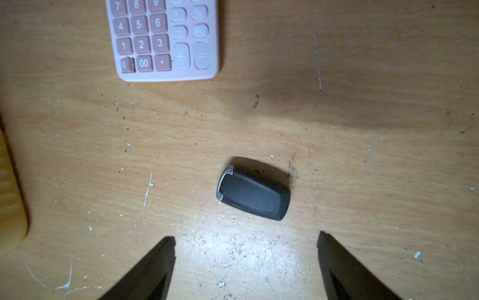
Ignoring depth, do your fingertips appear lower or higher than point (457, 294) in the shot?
higher
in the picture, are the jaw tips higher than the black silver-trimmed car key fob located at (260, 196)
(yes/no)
no
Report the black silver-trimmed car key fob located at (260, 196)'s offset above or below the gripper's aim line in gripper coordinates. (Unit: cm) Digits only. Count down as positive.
2.6
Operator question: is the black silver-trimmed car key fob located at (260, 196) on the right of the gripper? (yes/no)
yes
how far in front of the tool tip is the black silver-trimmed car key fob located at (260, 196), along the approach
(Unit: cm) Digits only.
6.6
